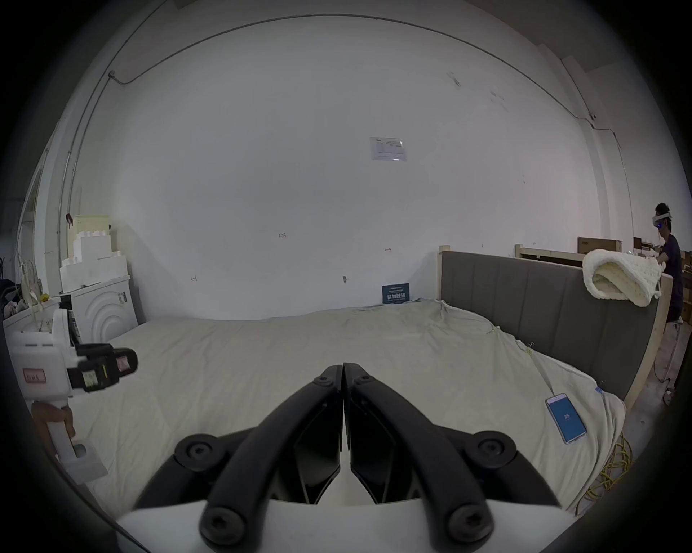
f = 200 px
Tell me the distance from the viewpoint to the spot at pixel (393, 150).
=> Maybe 1.094 m.
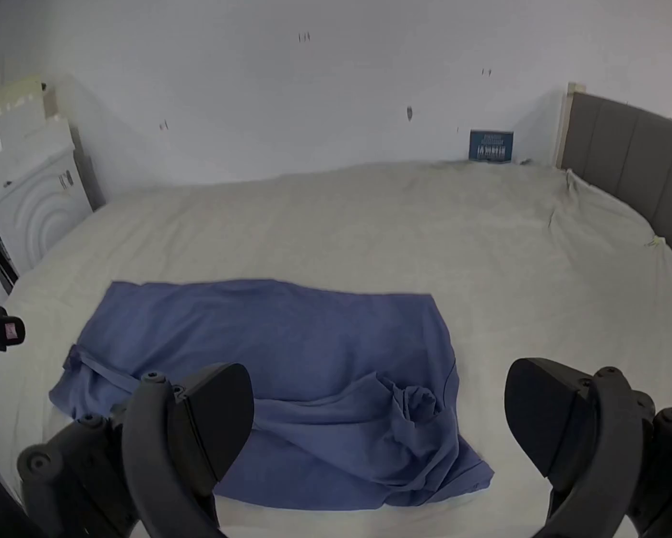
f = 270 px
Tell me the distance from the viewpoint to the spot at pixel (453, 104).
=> Maybe 0.736 m.
